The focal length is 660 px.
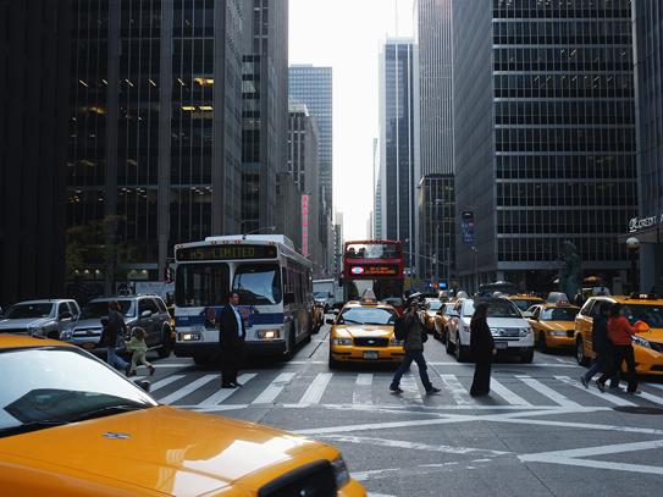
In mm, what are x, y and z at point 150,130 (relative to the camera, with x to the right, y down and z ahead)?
(-20292, -13298, 74625)

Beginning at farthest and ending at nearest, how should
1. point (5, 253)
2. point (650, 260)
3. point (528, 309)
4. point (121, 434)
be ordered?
point (650, 260) > point (5, 253) > point (528, 309) > point (121, 434)

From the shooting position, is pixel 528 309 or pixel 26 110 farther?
pixel 26 110

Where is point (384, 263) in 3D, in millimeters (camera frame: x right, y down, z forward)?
(2261, 633, 28490)

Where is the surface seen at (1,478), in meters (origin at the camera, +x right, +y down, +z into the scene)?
(-1.46, 1.01, 2.94)

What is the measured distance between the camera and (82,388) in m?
4.16

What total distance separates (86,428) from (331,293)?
48.4 m

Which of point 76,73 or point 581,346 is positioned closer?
point 581,346

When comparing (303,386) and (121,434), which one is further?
(303,386)

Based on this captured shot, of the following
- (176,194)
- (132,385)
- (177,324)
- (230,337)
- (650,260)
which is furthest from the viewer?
(176,194)

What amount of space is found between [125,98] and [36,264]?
37.0 metres

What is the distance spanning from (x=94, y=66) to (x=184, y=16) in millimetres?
11672

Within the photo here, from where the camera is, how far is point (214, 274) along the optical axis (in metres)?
15.8

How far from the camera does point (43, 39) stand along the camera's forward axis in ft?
144

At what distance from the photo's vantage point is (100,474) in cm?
289

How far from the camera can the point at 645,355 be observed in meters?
13.5

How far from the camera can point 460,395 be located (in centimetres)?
1203

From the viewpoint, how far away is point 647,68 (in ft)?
174

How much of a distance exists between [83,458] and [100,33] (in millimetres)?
80672

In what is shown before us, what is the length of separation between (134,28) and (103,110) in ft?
33.1

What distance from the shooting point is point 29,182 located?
136ft

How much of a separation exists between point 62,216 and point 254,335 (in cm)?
3489

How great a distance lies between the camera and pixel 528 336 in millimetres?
17112
